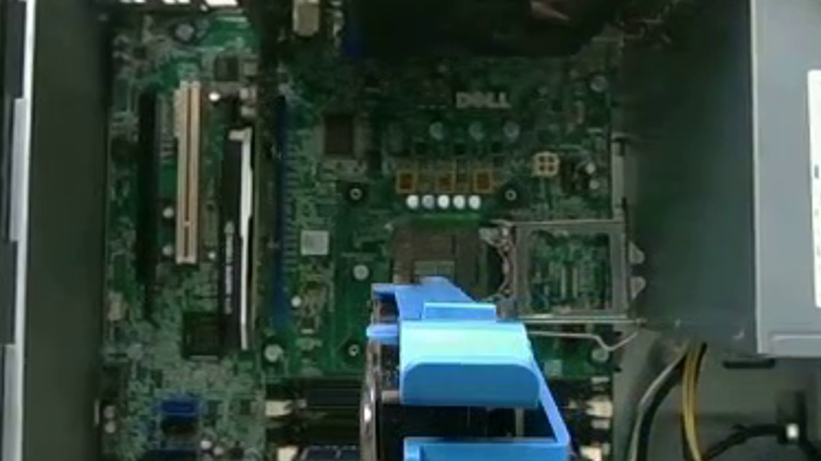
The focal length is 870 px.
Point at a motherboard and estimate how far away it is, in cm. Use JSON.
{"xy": [290, 178], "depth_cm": 42.3}
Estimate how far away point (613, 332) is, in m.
0.423
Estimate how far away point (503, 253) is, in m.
0.416
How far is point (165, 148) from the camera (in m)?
0.420
